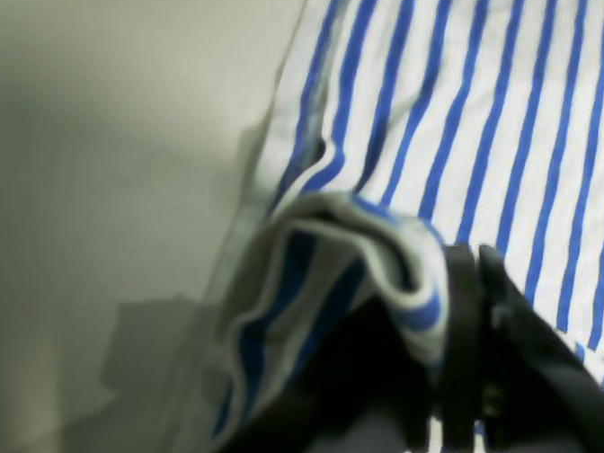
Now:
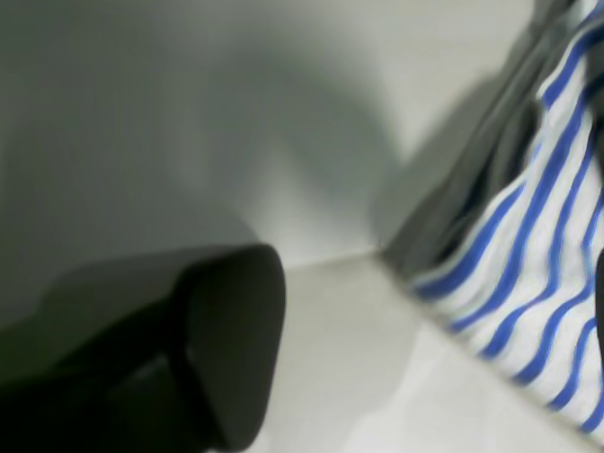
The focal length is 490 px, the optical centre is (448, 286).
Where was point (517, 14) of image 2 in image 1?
[213, 204]
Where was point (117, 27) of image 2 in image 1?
out of view
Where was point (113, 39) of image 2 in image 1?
out of view
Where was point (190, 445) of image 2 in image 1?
on the gripper
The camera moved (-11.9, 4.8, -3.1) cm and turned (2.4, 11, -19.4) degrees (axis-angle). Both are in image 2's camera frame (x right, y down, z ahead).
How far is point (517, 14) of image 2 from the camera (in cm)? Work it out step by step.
Match in image 1: (213, 204)
Lens distortion: small
Without the rotation = (213, 204) rotated by (-2.4, -11, 19.4) degrees = (133, 119)
Disparity in x = 133 - 517 = -384 px
Pixels from centre = 133 - 448 = -315 px
Depth = (focal length × move right - pixels from centre × move ahead) / disparity = (490 × (-11.9) - (-315) × (-3.1)) / (-384) = (-5831 - 976.5) / (-384) = -6807.5 / (-384) = 17.7 cm
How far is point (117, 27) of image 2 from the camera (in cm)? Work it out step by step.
Match in image 1: out of view, so can't triangulate
Depth by eye ≈ 10.5 cm
